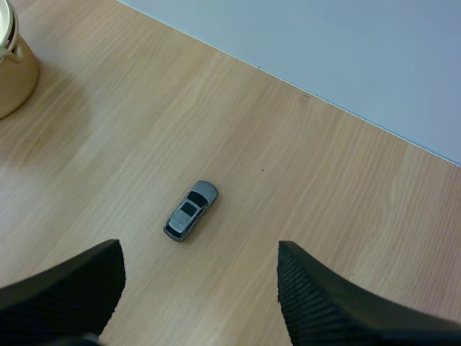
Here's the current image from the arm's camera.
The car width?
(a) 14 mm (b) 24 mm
b
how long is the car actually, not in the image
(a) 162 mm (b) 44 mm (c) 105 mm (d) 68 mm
d
